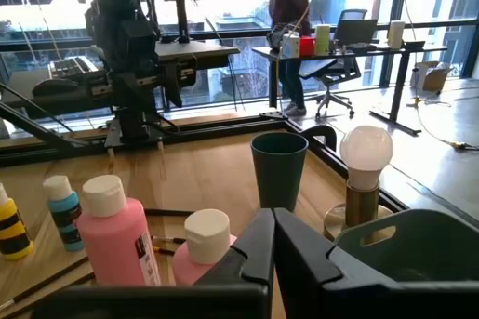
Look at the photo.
What distance is the small blue bottle near (63, 206) from the robot's fingertips? Write numbers in words.
Answer: thirty-five centimetres
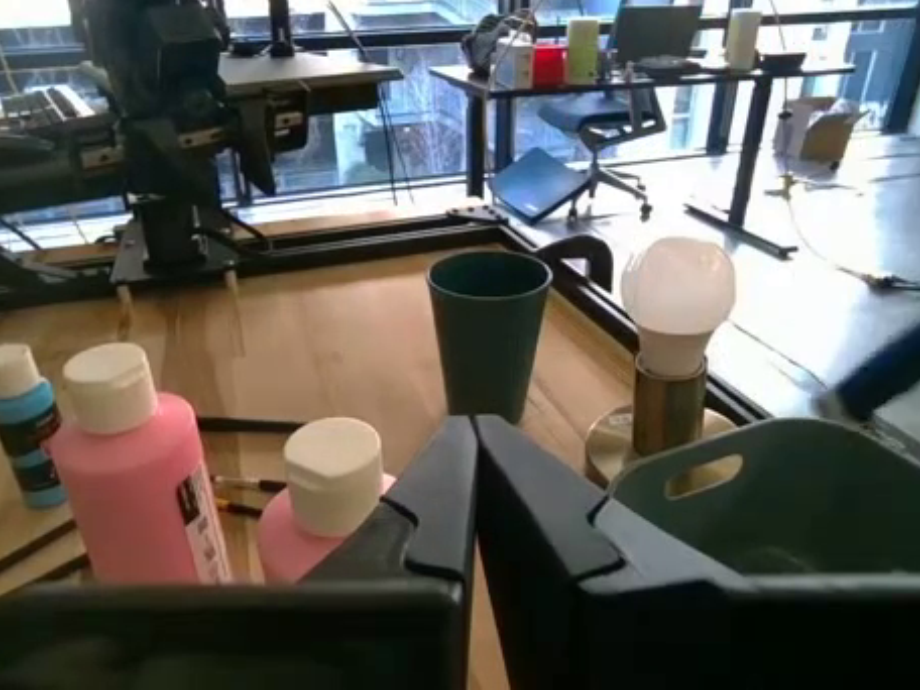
What distance is the small blue bottle near (25, 408) from the robot's fingertips? Write numbers in words.
Answer: thirty-five centimetres
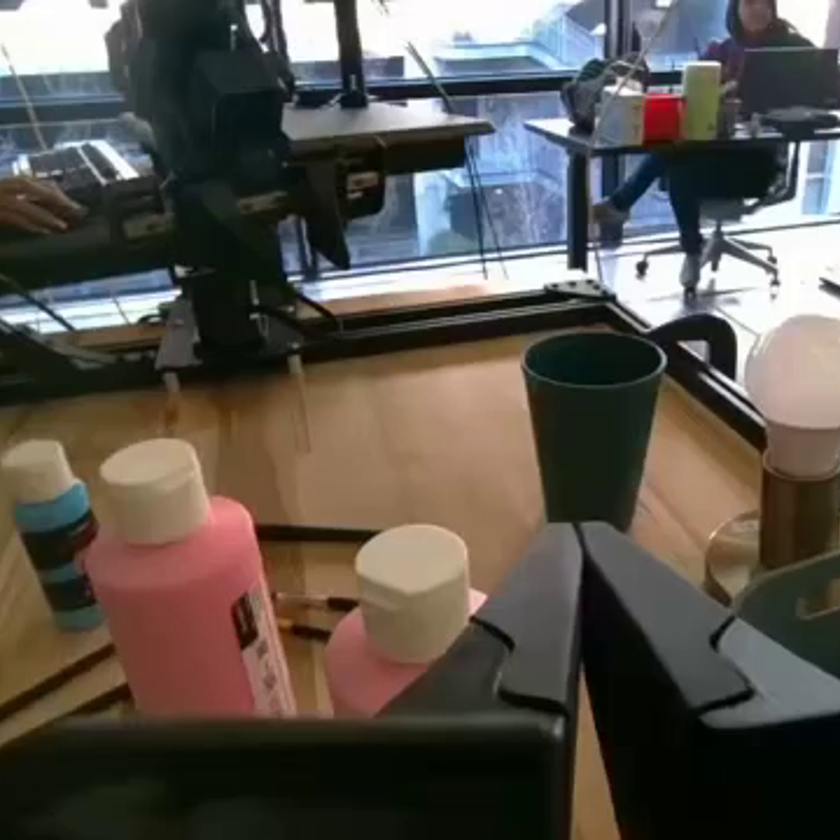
What distance is the white cap near (157, 498) from the robot's fingertips? Write numbers in words.
Answer: sixteen centimetres
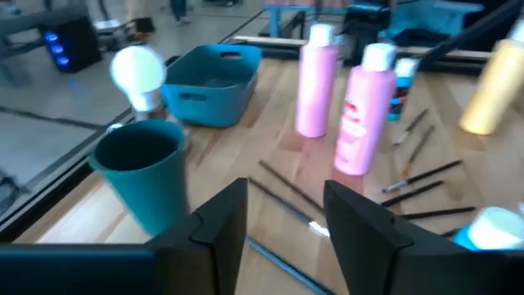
What distance is the pink paint bottle near (372, 83) from the robot's fingertips? Write numbers in words.
Answer: twenty-one centimetres
